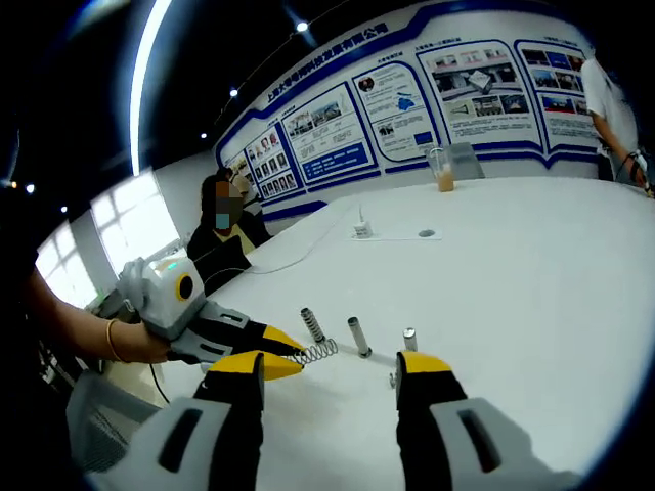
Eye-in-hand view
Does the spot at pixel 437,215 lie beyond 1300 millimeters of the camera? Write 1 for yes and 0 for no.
0
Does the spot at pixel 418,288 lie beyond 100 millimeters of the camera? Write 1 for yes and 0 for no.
1
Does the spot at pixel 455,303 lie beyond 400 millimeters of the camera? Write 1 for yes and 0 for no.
0
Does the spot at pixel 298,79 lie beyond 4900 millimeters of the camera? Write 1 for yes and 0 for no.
0
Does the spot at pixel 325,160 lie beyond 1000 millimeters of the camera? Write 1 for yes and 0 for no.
1
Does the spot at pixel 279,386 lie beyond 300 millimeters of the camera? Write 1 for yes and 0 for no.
0
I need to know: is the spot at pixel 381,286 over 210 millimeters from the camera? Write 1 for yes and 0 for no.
1
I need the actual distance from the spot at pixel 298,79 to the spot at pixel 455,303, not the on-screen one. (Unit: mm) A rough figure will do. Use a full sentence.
The estimated distance from the spot at pixel 455,303 to the spot at pixel 298,79 is 2999 millimeters.
